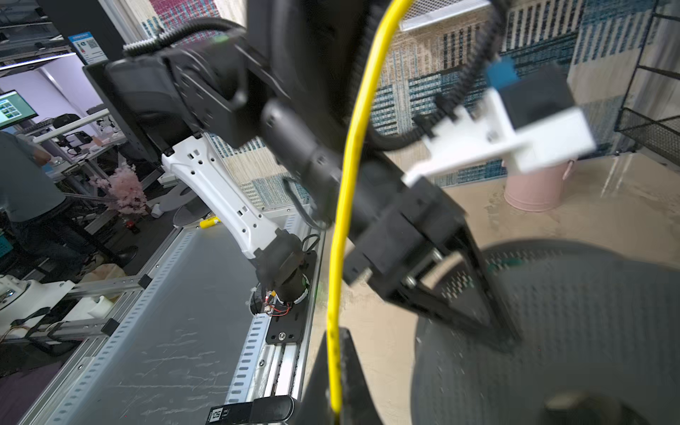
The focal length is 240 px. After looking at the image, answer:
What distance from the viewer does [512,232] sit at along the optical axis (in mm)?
462

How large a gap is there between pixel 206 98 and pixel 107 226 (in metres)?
3.671

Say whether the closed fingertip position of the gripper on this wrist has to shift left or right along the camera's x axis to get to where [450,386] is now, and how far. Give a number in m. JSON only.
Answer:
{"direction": "right", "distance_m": 0.079}

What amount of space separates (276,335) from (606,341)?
16.79 inches

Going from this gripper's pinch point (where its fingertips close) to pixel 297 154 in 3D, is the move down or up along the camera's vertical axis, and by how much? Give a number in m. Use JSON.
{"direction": "up", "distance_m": 0.083}

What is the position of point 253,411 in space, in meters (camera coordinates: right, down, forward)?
(-0.110, 0.250, 0.316)

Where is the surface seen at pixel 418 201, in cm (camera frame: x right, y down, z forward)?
(3.9, -0.4, 11.3)

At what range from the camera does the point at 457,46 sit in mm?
492

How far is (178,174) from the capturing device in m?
0.361

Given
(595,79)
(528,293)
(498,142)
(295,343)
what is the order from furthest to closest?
(595,79)
(295,343)
(528,293)
(498,142)

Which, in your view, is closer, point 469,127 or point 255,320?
point 469,127

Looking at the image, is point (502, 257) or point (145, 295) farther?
point (145, 295)

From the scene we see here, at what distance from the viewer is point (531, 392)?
145 millimetres

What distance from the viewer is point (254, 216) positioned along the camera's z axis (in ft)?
1.303

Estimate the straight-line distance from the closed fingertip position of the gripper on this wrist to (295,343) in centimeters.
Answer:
37.8

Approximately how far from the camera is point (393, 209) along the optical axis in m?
0.116

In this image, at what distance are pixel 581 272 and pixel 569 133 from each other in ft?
0.313

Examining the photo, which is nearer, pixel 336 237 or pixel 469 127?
pixel 336 237

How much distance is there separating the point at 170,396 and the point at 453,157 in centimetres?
56.3

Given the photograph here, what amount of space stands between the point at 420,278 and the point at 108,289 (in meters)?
0.893

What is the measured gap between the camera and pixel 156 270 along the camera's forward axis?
0.699m

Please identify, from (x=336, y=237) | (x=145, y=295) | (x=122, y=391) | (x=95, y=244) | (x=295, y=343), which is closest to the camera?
(x=336, y=237)

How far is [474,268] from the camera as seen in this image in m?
0.136

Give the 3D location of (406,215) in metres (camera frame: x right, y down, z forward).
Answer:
(0.033, 0.003, 0.115)

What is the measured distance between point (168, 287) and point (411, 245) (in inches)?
28.65

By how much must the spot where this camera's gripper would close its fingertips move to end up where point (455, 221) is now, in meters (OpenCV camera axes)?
(0.057, -0.045, 0.019)

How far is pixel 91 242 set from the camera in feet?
7.627
